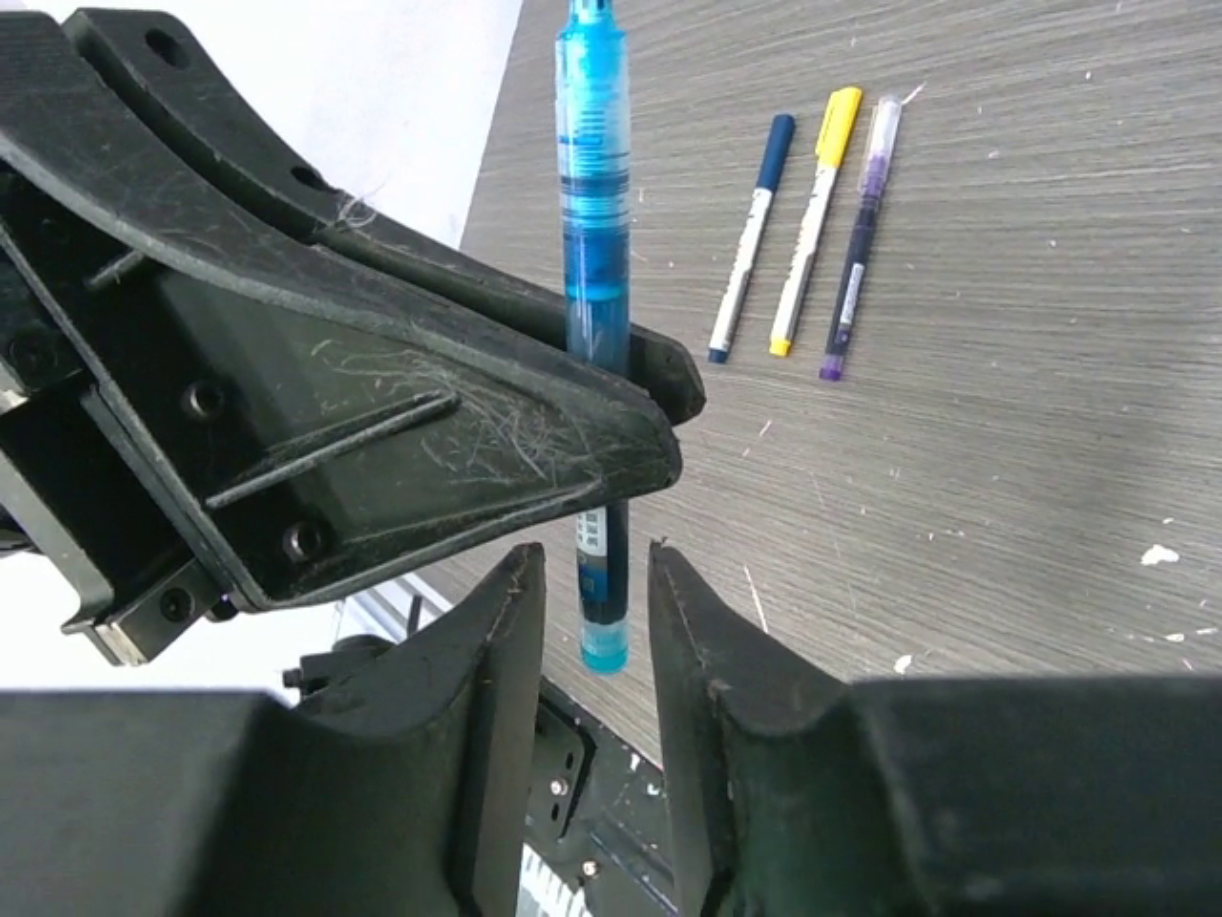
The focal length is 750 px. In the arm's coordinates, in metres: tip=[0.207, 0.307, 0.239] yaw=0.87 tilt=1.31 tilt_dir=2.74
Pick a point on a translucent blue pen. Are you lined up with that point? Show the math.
Translucent blue pen: at (592, 46)
Where the gripper would land if lowered vertically: (589, 556)
Offset right in the image ≈ 0.056 m
Offset up in the image ≈ 0.052 m
Image right, in the arm's axes = (cos(yaw), sin(yaw)) = (cos(0.87), sin(0.87)) = (0.645, 0.764)
Image up, in the arm's axes = (-sin(yaw), cos(yaw)) = (-0.764, 0.645)
Move = offset right · image right + offset up · image up = 0.056 · (0.645, 0.764) + 0.052 · (-0.764, 0.645) = (-0.004, 0.076) m
New position = tip + move = (0.207, 0.307) + (-0.004, 0.076) = (0.203, 0.383) m
Distance to move = √((-0.004)² + 0.076²) = 0.076 m
Lined up (within 0.02 m)? 0.076 ≥ 0.02, so no
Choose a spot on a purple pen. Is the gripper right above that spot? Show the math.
Purple pen: at (884, 125)
Where the gripper would land if lowered vertically: (589, 556)
Offset right in the image ≈ -0.018 m, ignoring height (the point only appears right of the landing spot because of the viewpoint)
Offset up in the image ≈ 0.242 m
Image right, in the arm's axes = (cos(yaw), sin(yaw)) = (cos(0.87), sin(0.87)) = (0.645, 0.764)
Image up, in the arm's axes = (-sin(yaw), cos(yaw)) = (-0.764, 0.645)
Move = offset right · image right + offset up · image up = -0.018 · (0.645, 0.764) + 0.242 · (-0.764, 0.645) = (-0.196, 0.142) m
New position = tip + move = (0.207, 0.307) + (-0.196, 0.142) = (0.011, 0.449) m
Distance to move = √((-0.196)² + 0.142²) = 0.242 m
Lined up (within 0.02 m)? 0.242 ≥ 0.02, so no
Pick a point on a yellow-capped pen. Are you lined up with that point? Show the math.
Yellow-capped pen: at (846, 100)
Where the gripper would land if lowered vertically: (589, 556)
Offset right in the image ≈ -0.034 m, ignoring height (the point only appears right of the landing spot because of the viewpoint)
Offset up in the image ≈ 0.264 m
Image right, in the arm's axes = (cos(yaw), sin(yaw)) = (cos(0.87), sin(0.87)) = (0.645, 0.764)
Image up, in the arm's axes = (-sin(yaw), cos(yaw)) = (-0.764, 0.645)
Move = offset right · image right + offset up · image up = -0.034 · (0.645, 0.764) + 0.264 · (-0.764, 0.645) = (-0.224, 0.144) m
New position = tip + move = (0.207, 0.307) + (-0.224, 0.144) = (-0.017, 0.451) m
Distance to move = √((-0.224)² + 0.144²) = 0.266 m
Lined up (within 0.02 m)? 0.266 ≥ 0.02, so no
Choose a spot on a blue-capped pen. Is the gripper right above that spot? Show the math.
Blue-capped pen: at (783, 125)
Where the gripper would land if lowered vertically: (589, 556)
Offset right in the image ≈ -0.072 m, ignoring height (the point only appears right of the landing spot because of the viewpoint)
Offset up in the image ≈ 0.275 m
Image right, in the arm's axes = (cos(yaw), sin(yaw)) = (cos(0.87), sin(0.87)) = (0.645, 0.764)
Image up, in the arm's axes = (-sin(yaw), cos(yaw)) = (-0.764, 0.645)
Move = offset right · image right + offset up · image up = -0.072 · (0.645, 0.764) + 0.275 · (-0.764, 0.645) = (-0.257, 0.122) m
New position = tip + move = (0.207, 0.307) + (-0.257, 0.122) = (-0.050, 0.429) m
Distance to move = √((-0.257)² + 0.122²) = 0.284 m
Lined up (within 0.02 m)? 0.284 ≥ 0.02, so no
